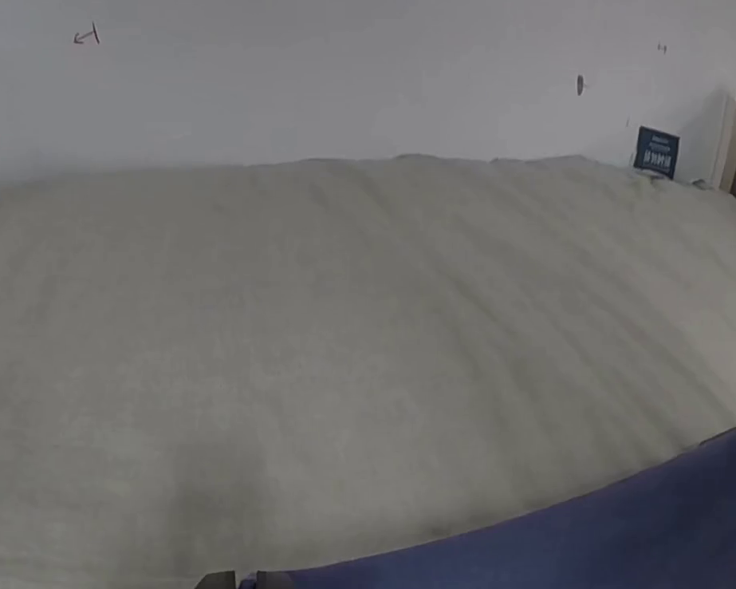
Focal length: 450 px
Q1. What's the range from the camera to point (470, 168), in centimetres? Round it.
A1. 78 cm

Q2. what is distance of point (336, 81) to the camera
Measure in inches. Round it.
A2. 31 in

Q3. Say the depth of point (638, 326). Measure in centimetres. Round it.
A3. 38 cm

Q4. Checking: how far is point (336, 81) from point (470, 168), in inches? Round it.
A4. 11 in

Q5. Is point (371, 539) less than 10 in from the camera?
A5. Yes

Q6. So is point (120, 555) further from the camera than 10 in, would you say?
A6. No

